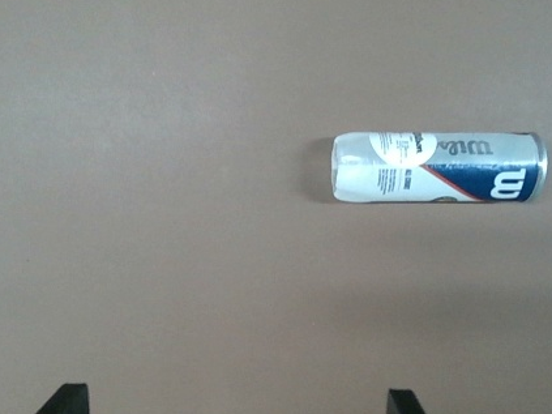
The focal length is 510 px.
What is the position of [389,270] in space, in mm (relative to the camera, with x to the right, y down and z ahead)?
(135, 76, 601)

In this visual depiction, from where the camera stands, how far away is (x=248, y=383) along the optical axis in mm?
614

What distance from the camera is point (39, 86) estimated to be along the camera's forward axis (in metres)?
0.590

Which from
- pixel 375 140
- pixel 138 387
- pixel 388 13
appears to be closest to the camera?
pixel 375 140

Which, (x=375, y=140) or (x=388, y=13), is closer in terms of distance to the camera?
(x=375, y=140)

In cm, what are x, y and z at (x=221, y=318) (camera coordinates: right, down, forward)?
(-6.7, 13.5, 60.9)

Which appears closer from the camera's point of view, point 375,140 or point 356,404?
point 375,140

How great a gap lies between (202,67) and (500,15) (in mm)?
341

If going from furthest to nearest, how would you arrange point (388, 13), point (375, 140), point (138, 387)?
point (138, 387), point (388, 13), point (375, 140)

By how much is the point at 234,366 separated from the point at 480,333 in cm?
30.1

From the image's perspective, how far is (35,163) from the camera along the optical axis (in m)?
0.597

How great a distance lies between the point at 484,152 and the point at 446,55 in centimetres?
13.2

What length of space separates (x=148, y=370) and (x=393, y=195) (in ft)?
1.190

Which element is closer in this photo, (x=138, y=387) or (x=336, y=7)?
(x=336, y=7)

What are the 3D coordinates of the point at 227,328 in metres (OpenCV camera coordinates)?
(-0.059, 0.148, 0.610)

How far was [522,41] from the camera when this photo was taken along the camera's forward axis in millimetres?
578

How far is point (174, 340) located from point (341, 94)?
0.354m

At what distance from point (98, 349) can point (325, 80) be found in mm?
424

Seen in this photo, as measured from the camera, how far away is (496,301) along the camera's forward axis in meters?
0.602

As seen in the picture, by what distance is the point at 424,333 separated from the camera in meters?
0.606

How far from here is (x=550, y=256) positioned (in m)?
0.597

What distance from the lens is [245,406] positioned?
2.023ft

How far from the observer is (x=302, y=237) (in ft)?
1.968
